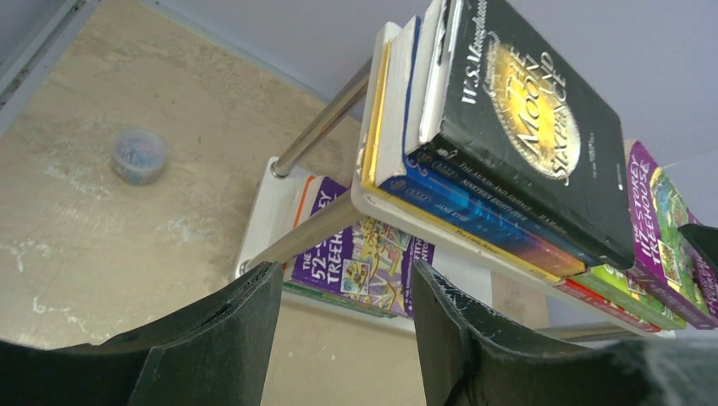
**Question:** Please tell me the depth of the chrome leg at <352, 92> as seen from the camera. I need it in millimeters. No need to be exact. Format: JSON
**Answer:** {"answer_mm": 386}

